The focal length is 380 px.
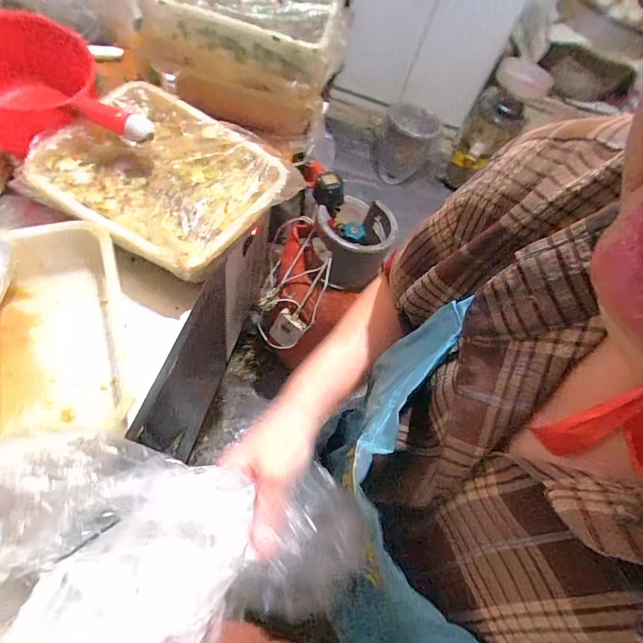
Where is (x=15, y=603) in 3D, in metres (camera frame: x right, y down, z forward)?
(-0.150, 0.138, 0.185)

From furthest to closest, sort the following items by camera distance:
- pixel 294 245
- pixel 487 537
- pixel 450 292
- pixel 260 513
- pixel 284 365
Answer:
pixel 284 365 → pixel 294 245 → pixel 260 513 → pixel 450 292 → pixel 487 537

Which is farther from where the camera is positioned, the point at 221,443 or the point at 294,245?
the point at 221,443

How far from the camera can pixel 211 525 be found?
0.213 m

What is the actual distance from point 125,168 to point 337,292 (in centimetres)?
52.6

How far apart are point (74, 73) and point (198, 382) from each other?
0.889 meters

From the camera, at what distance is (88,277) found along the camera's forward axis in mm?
511

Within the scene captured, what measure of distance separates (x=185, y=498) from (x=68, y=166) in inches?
20.93

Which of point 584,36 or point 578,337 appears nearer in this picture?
point 578,337

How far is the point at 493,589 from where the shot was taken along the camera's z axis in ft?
0.629

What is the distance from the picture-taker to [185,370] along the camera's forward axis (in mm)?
1240

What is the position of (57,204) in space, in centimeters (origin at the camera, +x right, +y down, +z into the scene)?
(-35.3, -15.6, 50.6)

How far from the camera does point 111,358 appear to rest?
0.489 meters

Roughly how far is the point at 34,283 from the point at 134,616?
457 millimetres

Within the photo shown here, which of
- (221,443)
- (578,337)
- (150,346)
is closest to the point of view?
(578,337)

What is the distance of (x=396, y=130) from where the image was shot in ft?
5.790

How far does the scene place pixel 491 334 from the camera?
179mm

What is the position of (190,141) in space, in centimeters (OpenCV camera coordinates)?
(-19.3, -26.5, 55.9)

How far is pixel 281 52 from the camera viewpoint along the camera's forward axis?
603 millimetres

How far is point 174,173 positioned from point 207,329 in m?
0.815

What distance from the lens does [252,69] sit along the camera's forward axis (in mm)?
624

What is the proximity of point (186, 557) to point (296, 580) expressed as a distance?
0.107 meters
